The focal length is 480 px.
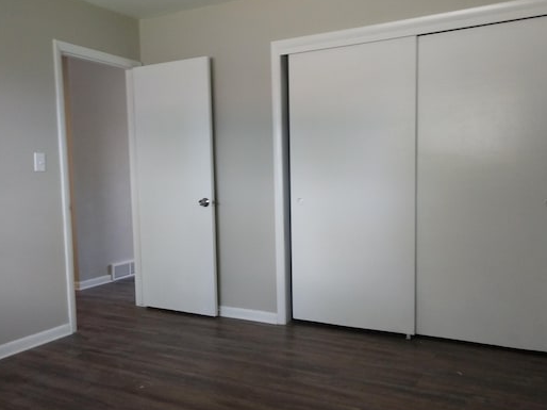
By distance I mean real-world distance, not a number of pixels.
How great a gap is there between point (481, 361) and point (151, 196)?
2712 millimetres

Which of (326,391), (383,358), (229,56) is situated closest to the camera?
(326,391)

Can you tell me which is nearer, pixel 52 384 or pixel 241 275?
pixel 52 384

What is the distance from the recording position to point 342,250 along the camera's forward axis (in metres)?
3.38

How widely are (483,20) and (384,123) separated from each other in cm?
81

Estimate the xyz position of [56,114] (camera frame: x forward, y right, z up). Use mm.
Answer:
(3332, -1520, 635)

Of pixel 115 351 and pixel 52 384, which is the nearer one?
pixel 52 384

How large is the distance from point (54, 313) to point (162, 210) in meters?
1.14

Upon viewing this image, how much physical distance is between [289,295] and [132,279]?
7.80ft

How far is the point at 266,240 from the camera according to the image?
3622 millimetres

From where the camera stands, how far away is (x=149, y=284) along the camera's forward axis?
4061mm

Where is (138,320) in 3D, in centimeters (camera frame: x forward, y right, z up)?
(378, -108, -92)

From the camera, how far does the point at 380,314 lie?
3295 mm

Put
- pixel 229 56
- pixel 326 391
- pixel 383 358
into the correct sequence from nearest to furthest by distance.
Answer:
pixel 326 391 < pixel 383 358 < pixel 229 56

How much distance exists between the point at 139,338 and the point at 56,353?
545 millimetres

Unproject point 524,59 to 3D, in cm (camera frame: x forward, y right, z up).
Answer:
(283, 145, 84)

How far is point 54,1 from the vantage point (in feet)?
10.9

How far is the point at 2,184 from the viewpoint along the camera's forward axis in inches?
117

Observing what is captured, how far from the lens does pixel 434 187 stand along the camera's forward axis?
3094mm

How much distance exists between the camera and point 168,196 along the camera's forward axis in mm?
3902

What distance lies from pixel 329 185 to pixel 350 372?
4.20ft

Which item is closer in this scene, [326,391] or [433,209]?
[326,391]

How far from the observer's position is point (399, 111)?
315 centimetres
